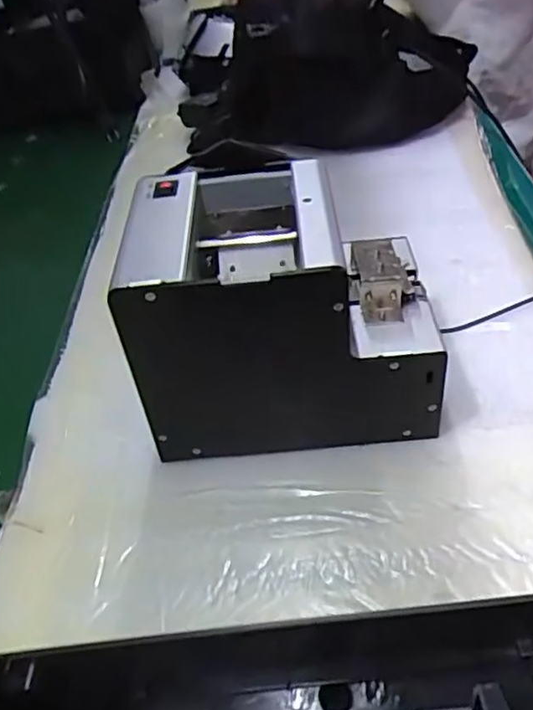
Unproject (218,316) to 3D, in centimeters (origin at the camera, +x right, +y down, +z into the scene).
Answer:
(-2.6, -2.0, 33.9)

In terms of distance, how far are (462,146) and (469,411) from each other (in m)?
0.399

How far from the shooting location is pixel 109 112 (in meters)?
0.901

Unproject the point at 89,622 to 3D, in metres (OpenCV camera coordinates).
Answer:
(-0.093, 0.140, 0.336)

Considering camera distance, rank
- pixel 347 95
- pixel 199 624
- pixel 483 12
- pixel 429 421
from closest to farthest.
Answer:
pixel 199 624, pixel 429 421, pixel 347 95, pixel 483 12

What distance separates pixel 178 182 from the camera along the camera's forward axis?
1.321 ft

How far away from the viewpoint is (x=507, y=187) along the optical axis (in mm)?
635

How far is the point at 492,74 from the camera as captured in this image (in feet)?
3.387

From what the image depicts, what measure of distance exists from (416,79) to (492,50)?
16.41 inches

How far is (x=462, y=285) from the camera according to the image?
1.691 ft

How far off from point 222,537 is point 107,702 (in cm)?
16.5

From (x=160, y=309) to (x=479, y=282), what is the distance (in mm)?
297

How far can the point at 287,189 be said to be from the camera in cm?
41.4

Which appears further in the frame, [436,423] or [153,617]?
[436,423]

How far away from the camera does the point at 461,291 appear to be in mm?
510

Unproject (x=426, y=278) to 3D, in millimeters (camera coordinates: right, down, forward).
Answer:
(133, -64, 528)

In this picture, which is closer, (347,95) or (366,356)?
(366,356)

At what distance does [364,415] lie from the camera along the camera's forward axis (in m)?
0.393

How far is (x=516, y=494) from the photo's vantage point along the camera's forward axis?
1.212 ft

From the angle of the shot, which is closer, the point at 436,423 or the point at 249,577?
the point at 249,577

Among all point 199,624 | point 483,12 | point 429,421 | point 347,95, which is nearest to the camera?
point 199,624

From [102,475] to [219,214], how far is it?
0.189 meters

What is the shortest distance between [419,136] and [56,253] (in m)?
0.448
